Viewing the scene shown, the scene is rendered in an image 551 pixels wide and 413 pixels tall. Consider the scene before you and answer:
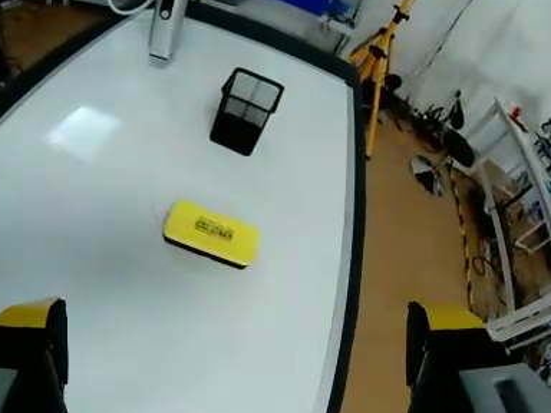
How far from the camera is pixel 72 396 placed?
210 millimetres

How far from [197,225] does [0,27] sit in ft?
6.33

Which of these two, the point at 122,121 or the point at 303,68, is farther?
the point at 303,68

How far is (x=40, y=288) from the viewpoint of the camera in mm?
250

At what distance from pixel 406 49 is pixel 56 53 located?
8.407 feet

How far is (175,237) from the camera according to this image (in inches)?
12.90

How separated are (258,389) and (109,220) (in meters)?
0.26

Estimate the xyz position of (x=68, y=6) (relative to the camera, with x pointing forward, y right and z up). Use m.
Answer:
(1.759, -1.794, 1.747)

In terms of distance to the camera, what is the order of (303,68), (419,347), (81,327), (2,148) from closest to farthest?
(419,347) → (81,327) → (2,148) → (303,68)

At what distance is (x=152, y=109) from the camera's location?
1.445 feet

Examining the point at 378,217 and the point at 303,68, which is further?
the point at 378,217

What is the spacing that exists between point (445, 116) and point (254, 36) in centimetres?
260.4

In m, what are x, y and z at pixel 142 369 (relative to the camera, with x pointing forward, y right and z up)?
(0.258, -0.129, -0.172)

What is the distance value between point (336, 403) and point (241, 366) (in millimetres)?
131

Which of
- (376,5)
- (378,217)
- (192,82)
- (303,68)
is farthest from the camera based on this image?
(376,5)

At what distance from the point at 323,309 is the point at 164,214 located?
0.771 ft

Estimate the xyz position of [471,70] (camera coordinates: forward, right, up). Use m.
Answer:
(2.149, 1.852, 1.155)

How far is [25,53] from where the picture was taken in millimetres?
1334

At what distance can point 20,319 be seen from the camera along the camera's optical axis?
6.0 cm

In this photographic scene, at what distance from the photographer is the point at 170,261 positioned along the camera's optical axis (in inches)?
13.08

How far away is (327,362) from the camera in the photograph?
335 millimetres

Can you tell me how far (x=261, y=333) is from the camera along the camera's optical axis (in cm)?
32.8
